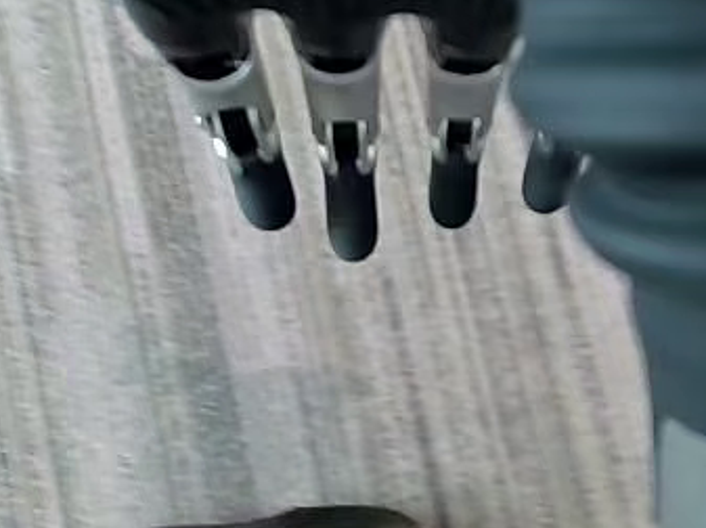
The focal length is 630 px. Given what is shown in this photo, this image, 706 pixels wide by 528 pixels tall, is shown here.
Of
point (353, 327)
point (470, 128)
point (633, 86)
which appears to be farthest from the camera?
point (353, 327)

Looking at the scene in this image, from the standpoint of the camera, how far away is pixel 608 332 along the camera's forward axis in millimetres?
430

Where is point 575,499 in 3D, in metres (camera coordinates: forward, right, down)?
(0.394, 0.150, 0.157)

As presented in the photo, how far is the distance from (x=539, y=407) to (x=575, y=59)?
396 mm

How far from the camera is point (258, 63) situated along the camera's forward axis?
0.456 feet

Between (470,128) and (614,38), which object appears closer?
(614,38)

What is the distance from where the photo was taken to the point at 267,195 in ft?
0.621

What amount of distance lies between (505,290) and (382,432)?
5.19 inches

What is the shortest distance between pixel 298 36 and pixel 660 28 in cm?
6.8

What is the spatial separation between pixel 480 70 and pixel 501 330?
1.023ft

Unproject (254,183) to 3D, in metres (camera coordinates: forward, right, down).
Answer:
(0.182, -0.026, -0.022)

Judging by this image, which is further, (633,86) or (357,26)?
(357,26)

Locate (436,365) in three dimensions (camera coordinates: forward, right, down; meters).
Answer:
(0.414, 0.057, 0.068)

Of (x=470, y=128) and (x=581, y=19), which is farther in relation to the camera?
(x=470, y=128)

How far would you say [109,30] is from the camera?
0.455 meters

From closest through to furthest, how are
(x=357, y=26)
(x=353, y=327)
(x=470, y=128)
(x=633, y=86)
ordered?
(x=633, y=86)
(x=357, y=26)
(x=470, y=128)
(x=353, y=327)

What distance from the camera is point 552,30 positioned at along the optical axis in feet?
0.162

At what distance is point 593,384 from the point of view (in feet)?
1.372

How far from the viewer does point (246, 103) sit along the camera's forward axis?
0.146 m

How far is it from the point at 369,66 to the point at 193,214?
1.046 ft

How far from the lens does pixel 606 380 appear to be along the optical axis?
0.420 meters

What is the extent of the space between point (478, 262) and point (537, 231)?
5.1 cm

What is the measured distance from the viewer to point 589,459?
40.3 cm
